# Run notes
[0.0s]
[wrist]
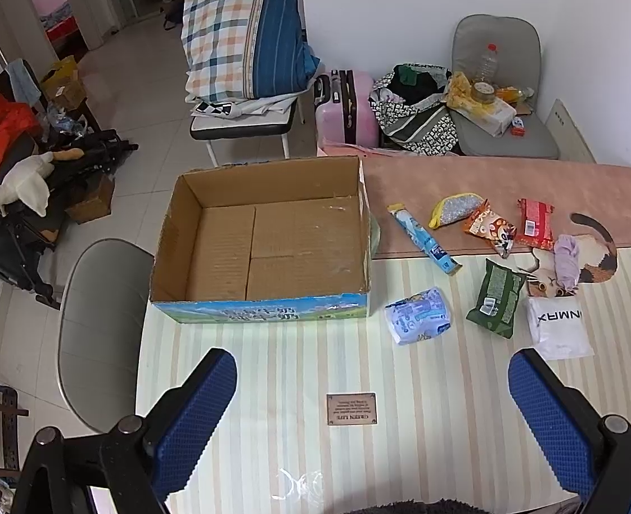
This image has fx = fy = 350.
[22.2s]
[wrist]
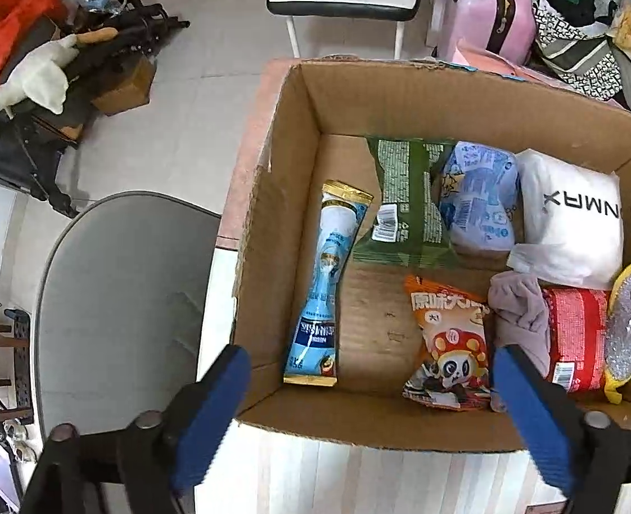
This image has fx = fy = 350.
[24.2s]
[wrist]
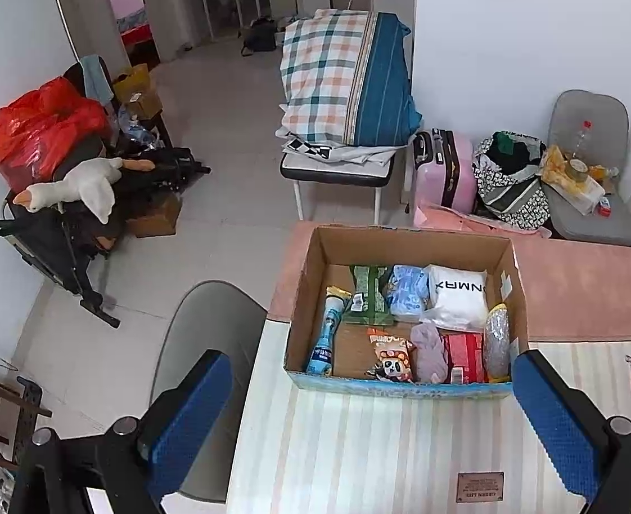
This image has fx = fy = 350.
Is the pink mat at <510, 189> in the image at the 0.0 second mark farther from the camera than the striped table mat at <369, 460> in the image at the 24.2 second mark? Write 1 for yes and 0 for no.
1

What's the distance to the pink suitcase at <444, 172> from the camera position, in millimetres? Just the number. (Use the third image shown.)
1105

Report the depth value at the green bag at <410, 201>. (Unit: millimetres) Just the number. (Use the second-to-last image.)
250

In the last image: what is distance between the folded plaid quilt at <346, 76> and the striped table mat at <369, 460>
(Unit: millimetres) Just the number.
1170

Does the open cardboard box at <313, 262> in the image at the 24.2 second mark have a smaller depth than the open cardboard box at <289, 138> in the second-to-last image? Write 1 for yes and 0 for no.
0

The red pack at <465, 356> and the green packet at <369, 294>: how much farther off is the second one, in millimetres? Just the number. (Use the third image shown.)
78

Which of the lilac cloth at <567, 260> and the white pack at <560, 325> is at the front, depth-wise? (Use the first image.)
white pack

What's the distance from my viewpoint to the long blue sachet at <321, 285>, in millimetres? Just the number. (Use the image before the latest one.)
270

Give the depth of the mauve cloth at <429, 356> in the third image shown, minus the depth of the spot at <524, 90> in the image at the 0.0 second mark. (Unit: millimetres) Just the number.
-591

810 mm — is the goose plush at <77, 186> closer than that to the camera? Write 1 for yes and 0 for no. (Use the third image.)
0

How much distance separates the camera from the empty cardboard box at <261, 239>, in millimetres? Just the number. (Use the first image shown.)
620

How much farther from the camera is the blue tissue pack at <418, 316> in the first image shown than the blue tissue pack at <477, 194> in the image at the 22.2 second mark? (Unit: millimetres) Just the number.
238

